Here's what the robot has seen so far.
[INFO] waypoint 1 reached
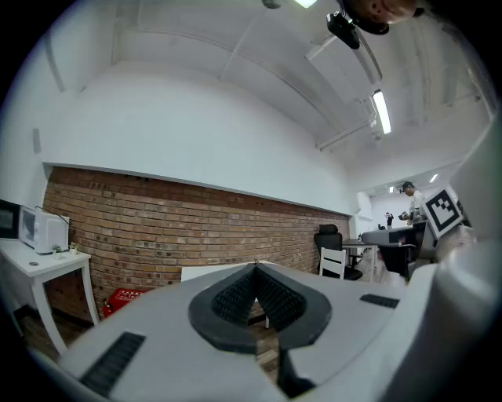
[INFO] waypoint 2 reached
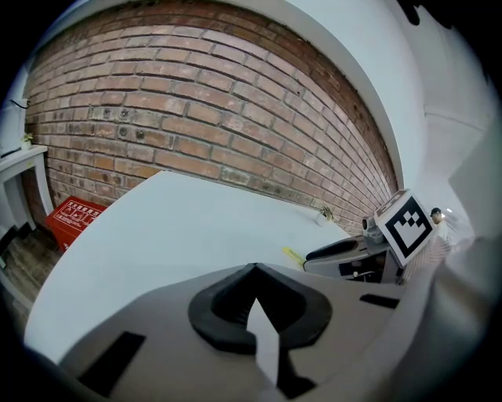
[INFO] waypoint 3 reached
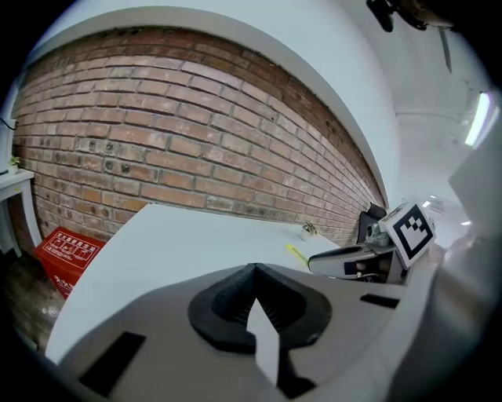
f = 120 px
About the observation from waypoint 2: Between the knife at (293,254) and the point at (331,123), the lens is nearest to the knife at (293,254).
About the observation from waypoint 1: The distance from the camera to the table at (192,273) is 0.7 m.
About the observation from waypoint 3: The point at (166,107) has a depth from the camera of 0.3 m.
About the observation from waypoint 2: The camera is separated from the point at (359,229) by 1.0 m.
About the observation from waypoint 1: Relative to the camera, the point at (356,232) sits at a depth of 2.6 m.
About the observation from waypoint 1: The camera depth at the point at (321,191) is 1.9 m.
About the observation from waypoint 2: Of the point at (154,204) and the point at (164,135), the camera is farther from the point at (164,135).
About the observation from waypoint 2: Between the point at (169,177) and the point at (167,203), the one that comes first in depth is the point at (167,203).
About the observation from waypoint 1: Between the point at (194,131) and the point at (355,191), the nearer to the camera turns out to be the point at (194,131).
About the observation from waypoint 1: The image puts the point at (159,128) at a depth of 0.8 m.
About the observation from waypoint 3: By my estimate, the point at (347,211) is 0.9 m from the camera.
